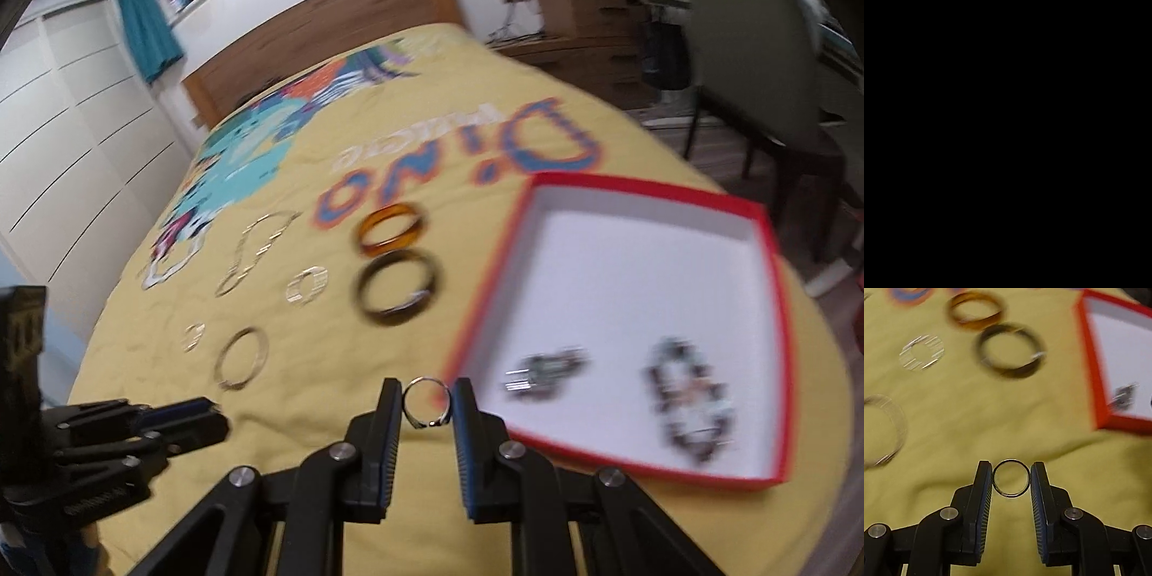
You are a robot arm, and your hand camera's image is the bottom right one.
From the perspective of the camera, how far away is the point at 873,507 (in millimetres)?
163

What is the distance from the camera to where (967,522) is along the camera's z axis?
0.262 ft

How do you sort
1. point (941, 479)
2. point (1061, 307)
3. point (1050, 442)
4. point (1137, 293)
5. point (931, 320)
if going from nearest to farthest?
point (941, 479) → point (1050, 442) → point (931, 320) → point (1061, 307) → point (1137, 293)

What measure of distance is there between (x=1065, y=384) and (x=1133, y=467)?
0.12 m

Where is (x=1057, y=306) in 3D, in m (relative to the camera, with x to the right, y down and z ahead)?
(0.071, -0.179, 0.300)

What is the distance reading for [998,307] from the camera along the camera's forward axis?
27.6 cm

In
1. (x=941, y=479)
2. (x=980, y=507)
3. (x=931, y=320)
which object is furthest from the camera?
(x=931, y=320)

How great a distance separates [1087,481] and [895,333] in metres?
0.26

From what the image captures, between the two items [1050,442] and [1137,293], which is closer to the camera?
[1050,442]

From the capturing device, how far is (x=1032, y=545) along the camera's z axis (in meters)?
0.17

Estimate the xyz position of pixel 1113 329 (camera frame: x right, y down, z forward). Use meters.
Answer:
(0.161, -0.152, 0.306)

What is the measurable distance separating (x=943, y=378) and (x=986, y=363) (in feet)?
0.16

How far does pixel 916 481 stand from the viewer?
0.18m

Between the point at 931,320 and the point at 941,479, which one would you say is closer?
the point at 941,479

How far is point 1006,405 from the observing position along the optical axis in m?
0.22

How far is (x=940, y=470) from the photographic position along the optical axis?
18.5 centimetres

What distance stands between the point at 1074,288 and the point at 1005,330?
0.18 meters

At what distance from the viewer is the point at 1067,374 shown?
0.25 m

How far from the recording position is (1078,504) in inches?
7.67

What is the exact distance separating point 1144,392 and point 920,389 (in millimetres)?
268

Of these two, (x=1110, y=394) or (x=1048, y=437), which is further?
(x=1110, y=394)

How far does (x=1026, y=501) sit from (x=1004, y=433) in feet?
0.21

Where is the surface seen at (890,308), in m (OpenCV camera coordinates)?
(-0.155, -0.156, 0.247)
